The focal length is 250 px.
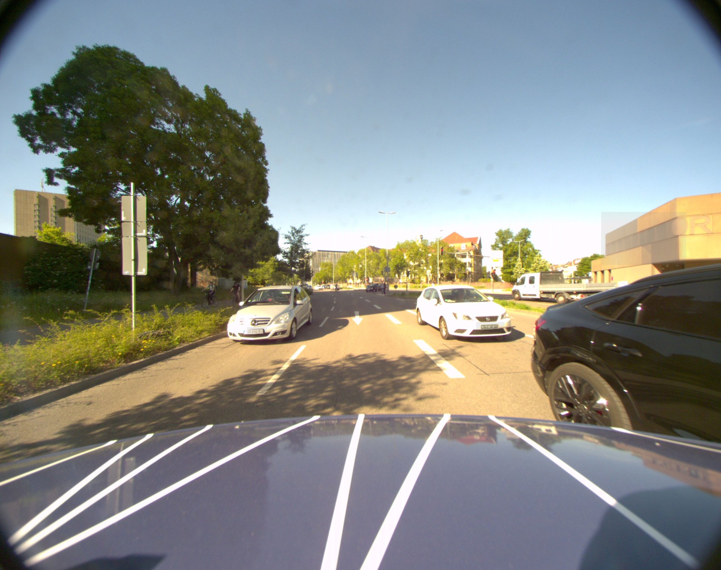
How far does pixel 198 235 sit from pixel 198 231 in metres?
0.33

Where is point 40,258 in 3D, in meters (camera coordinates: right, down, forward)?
(-24.39, -2.25, 19.21)

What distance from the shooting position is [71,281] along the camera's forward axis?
66.5ft

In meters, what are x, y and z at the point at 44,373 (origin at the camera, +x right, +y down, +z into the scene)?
(-5.01, 1.35, 4.00)

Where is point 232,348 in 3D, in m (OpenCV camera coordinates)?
(-3.64, 1.71, 7.11)

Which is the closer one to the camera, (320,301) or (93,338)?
(93,338)

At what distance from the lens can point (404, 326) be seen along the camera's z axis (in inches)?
394

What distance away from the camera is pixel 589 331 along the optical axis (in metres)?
2.31

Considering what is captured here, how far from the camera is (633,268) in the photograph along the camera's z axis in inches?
999

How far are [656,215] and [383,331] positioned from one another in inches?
1120

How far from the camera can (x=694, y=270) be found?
68.8ft

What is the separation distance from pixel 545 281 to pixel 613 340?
19.3 meters

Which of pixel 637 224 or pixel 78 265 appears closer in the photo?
pixel 78 265

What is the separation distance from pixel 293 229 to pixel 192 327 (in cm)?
1707

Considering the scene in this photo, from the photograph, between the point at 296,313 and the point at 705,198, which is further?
the point at 705,198

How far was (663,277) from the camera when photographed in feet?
72.2

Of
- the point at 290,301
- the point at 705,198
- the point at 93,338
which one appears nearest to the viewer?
the point at 93,338

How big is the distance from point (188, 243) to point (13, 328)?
11.5m

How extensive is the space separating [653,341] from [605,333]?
36cm

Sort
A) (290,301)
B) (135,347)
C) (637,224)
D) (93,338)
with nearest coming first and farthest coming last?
1. (93,338)
2. (135,347)
3. (290,301)
4. (637,224)

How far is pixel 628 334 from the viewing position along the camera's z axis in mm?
1973

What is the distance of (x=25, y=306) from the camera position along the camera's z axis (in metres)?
10.2

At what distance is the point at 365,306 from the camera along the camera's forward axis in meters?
18.5
